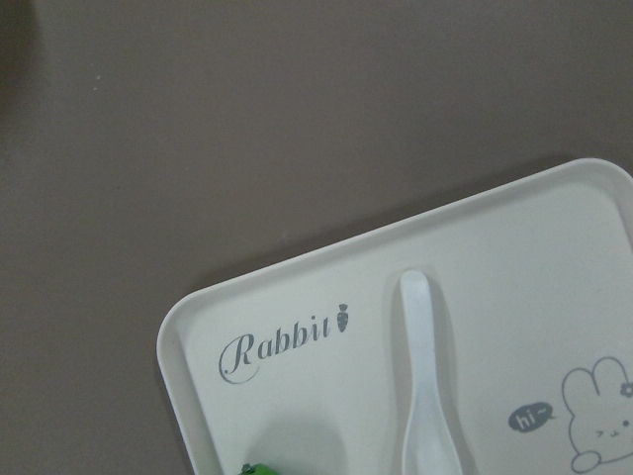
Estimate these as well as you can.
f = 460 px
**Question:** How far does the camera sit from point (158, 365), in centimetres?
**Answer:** About 28.5 centimetres

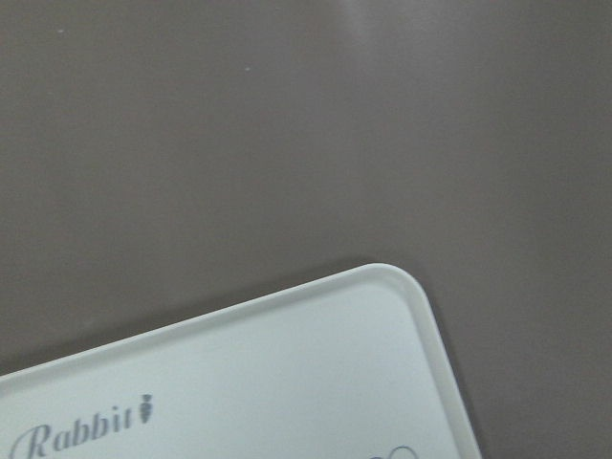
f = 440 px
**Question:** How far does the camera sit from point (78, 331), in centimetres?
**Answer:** About 27.5 centimetres

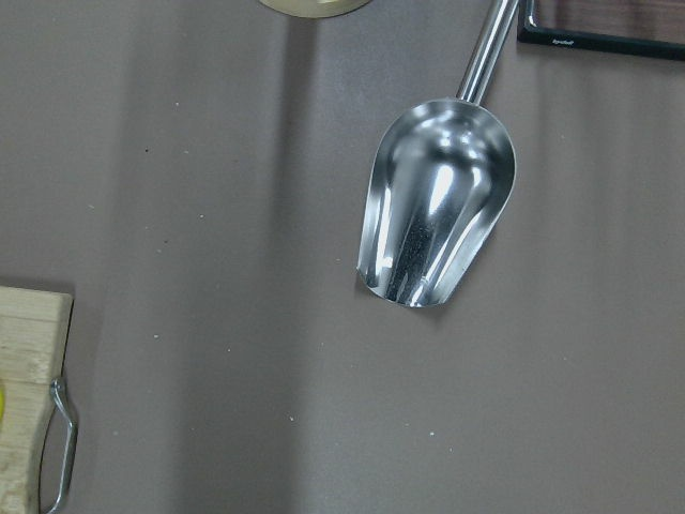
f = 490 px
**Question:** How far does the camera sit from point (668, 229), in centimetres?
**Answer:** About 37.7 centimetres

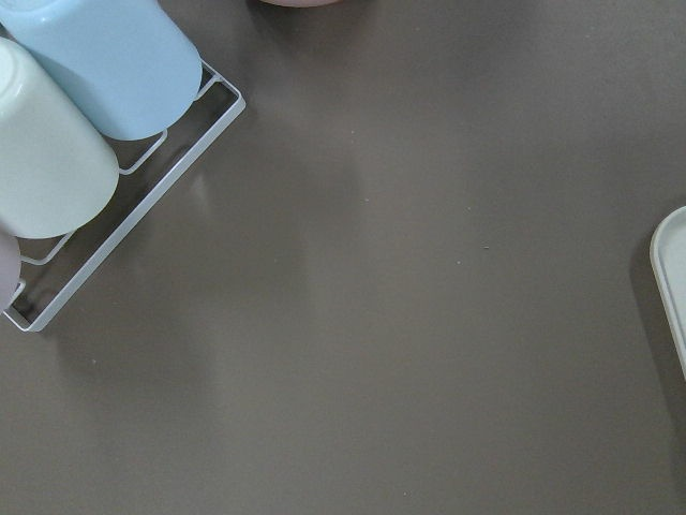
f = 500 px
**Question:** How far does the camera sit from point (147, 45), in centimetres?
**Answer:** About 25.2 centimetres

